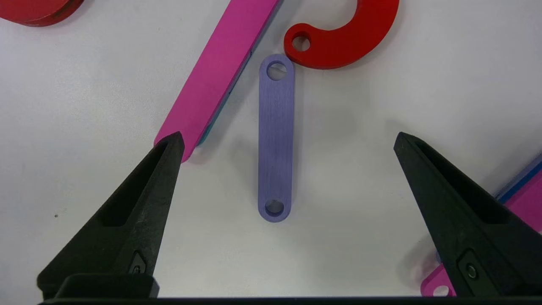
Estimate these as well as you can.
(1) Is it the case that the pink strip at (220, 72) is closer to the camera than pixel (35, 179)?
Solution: Yes
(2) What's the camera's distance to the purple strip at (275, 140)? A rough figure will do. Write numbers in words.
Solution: Six inches
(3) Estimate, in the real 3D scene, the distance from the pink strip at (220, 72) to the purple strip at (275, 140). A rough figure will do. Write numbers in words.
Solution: Two inches
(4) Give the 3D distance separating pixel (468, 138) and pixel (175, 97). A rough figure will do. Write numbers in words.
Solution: Six inches
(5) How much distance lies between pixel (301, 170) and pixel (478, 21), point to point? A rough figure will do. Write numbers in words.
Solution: Five inches
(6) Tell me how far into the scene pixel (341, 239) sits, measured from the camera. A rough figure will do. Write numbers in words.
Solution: Six inches
